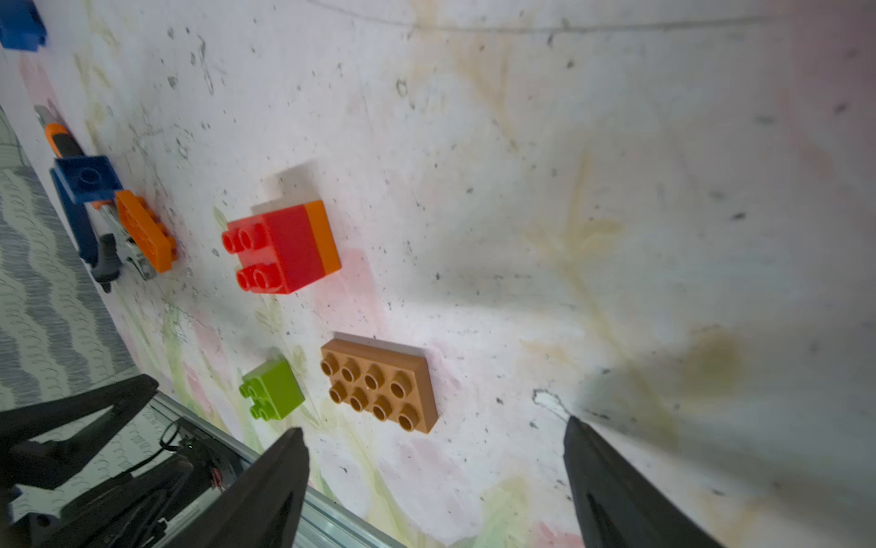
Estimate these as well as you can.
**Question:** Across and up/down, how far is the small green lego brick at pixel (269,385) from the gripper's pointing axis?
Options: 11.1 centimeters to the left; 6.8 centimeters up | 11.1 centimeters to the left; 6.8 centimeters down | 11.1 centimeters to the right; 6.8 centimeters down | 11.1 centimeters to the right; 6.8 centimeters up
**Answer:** 11.1 centimeters to the left; 6.8 centimeters down

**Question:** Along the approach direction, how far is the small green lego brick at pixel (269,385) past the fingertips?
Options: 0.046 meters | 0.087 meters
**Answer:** 0.087 meters

